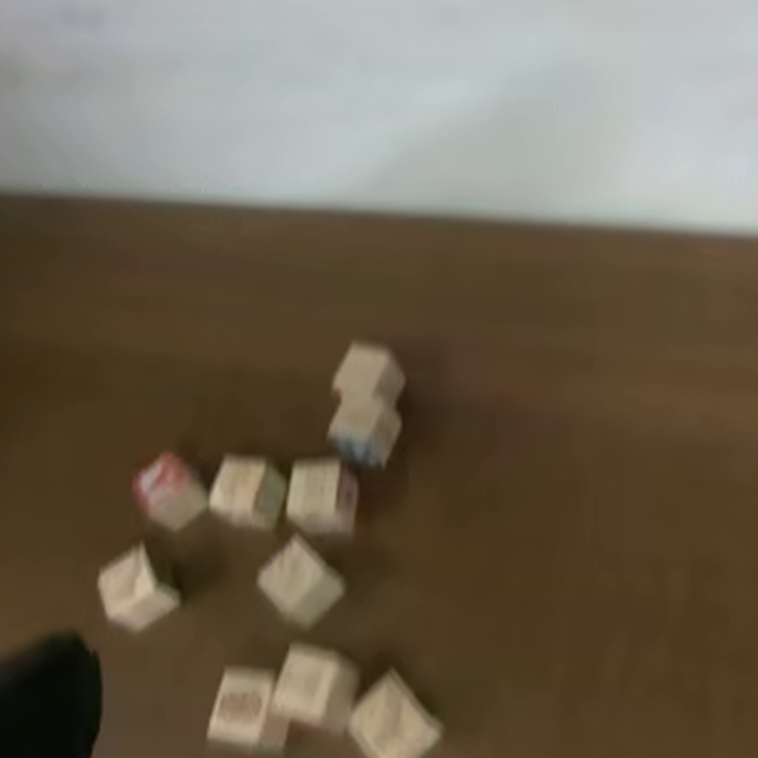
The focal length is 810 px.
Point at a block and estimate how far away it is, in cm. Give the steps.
Position in the image: (278, 587)
Edges: (271, 558), (326, 613)
Span in pixels = √((326 - 271)² + (613 - 558)²) = 78 px
True span ≈ 4.3 cm
Distance from the camera = focal length × true span / span in pixels = 810 × 4.3 / 78 = 44.7 cm
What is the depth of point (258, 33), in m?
0.524
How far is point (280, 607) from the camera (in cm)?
46.6
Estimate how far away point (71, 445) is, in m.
0.581
